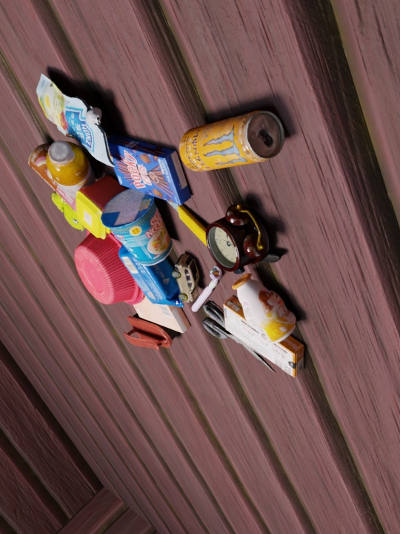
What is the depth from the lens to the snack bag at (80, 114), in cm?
109.7
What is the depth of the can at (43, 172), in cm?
129.6
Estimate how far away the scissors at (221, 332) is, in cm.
122.9
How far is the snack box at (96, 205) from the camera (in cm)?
120.5
